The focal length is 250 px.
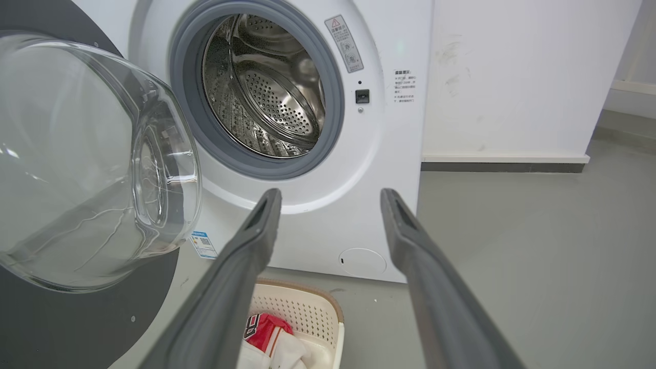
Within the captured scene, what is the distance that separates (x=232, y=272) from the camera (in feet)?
0.244

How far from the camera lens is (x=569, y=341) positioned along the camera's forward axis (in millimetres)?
494

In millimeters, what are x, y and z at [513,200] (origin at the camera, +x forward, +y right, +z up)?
(866, 658, -63)

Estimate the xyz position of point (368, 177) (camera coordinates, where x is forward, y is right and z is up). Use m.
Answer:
(0.475, 0.081, 0.009)

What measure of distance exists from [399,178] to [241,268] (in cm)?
41.6

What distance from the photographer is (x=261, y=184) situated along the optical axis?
57.1cm

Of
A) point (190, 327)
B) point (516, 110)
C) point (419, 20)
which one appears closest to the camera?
point (190, 327)

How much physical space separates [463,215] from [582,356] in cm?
44.8

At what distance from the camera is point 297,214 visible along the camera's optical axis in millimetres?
572

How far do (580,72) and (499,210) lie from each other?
0.516m

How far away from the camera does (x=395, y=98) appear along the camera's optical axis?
386 millimetres

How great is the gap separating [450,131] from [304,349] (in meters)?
0.880

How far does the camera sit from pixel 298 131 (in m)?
0.892

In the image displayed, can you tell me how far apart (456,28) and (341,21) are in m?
0.637

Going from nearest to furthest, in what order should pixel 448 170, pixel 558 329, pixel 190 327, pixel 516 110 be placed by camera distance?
pixel 190 327, pixel 558 329, pixel 516 110, pixel 448 170

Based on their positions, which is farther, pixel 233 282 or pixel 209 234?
pixel 209 234

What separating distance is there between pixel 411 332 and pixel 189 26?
73.8 centimetres

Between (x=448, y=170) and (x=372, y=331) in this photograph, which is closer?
(x=372, y=331)

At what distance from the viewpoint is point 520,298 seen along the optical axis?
588mm

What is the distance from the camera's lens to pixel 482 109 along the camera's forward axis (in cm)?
90.2

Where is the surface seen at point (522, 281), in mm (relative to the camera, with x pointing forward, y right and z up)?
(622, 499, -249)

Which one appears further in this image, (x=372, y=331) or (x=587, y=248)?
(x=587, y=248)

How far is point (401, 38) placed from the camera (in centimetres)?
34.3
